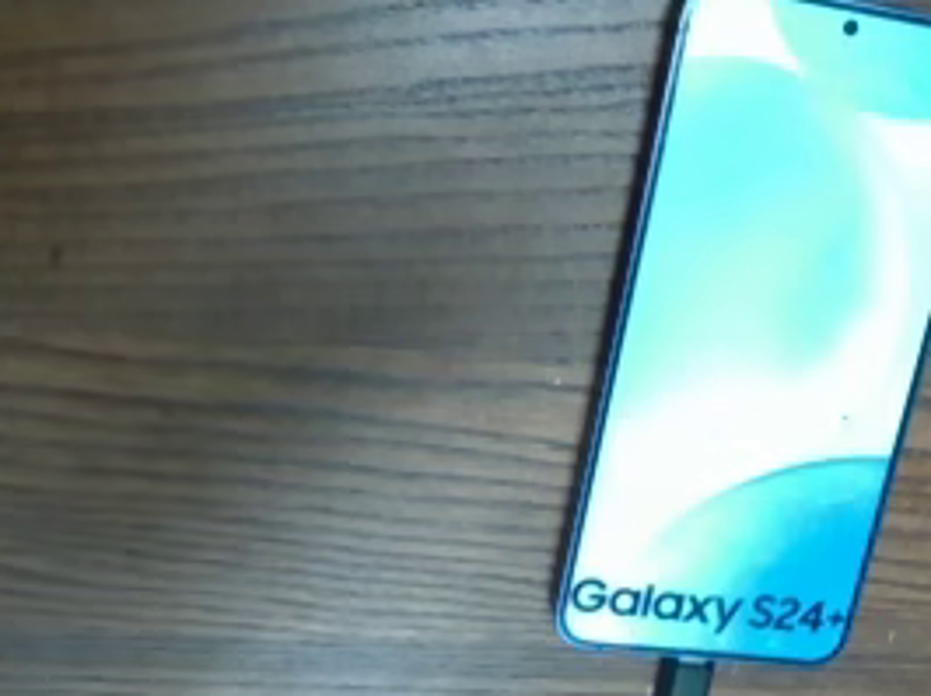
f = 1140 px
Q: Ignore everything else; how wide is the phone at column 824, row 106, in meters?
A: Around 0.074 m, I'd say.
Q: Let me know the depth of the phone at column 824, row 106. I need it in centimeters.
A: Its depth is about 24.8 cm.
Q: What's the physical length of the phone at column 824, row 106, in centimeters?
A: I'd guess 15.6 cm.
